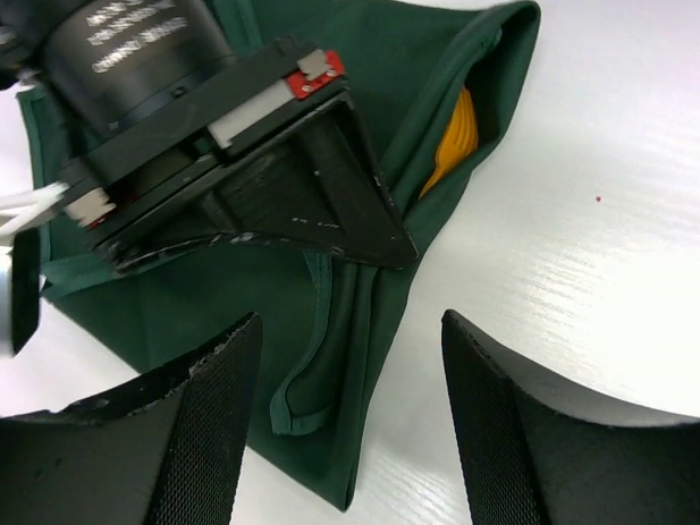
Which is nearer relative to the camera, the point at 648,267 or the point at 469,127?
the point at 648,267

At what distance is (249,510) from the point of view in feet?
0.695

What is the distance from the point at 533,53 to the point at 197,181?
17.4 centimetres

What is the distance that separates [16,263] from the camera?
0.454 ft

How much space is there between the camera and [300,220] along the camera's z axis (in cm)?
17.1

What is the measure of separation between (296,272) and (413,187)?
2.92 inches

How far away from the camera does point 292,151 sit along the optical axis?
16.4 cm

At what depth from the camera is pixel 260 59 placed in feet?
0.452

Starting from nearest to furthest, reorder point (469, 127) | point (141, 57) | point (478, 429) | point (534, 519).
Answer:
1. point (534, 519)
2. point (478, 429)
3. point (141, 57)
4. point (469, 127)

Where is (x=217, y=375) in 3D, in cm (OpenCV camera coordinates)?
(-3.1, 2.6, 10.3)

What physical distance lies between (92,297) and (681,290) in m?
0.305

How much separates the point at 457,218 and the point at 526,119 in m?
0.057

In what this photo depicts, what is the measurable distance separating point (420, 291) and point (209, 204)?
10.5 centimetres

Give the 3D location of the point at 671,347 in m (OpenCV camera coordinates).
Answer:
(0.126, 0.033, 0.171)

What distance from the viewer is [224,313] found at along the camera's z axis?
240 millimetres

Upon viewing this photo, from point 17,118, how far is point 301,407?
0.318 m

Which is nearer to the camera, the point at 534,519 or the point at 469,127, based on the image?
the point at 534,519

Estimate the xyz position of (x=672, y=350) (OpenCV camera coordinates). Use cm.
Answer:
(12.6, 3.5, 17.1)

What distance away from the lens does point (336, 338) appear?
0.202 m

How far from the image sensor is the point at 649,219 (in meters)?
0.184

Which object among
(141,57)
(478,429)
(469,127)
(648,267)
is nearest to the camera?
(478,429)

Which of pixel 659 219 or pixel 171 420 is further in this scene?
pixel 659 219

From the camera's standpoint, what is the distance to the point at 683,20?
7.73 inches
